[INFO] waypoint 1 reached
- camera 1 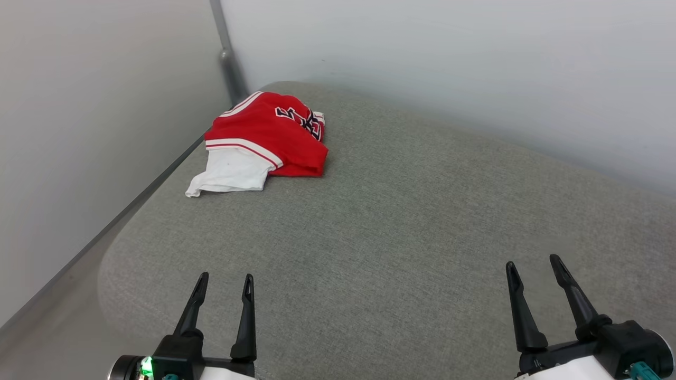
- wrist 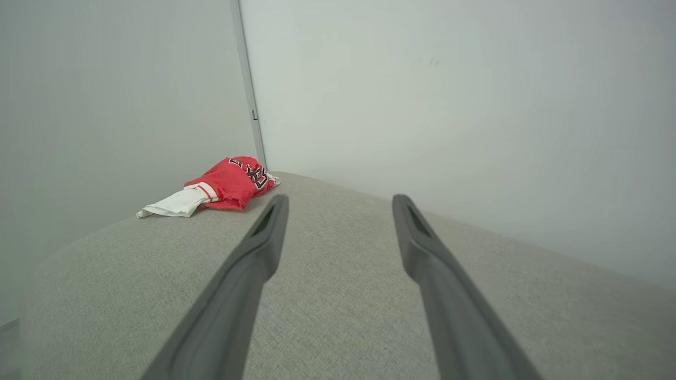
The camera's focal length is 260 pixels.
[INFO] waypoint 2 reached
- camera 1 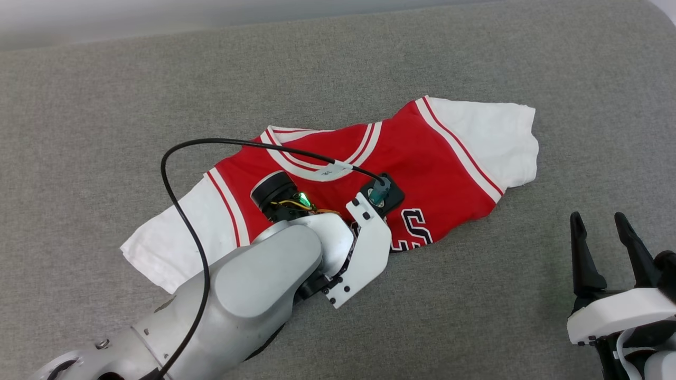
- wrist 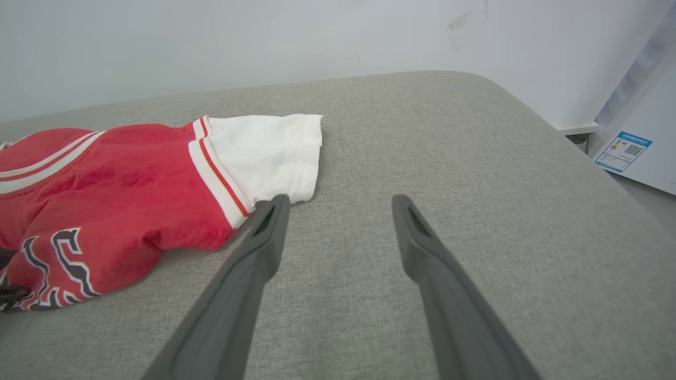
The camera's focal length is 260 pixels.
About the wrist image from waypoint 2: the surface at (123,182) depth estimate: 19.6 centimetres
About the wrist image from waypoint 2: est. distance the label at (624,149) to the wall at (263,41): 92.1 centimetres
